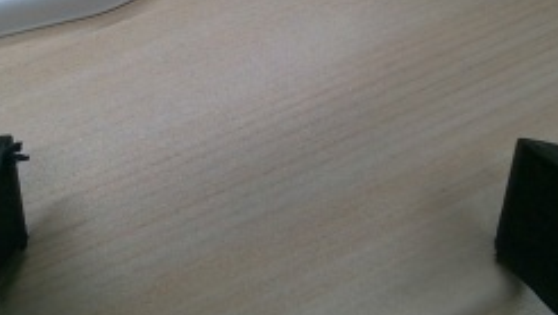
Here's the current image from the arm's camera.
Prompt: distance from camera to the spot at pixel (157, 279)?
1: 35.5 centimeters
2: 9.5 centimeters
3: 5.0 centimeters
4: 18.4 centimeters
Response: 2

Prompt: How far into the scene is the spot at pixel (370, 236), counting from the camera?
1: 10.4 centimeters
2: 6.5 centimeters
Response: 1

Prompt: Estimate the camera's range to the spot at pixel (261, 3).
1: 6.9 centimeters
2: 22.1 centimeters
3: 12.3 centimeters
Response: 3

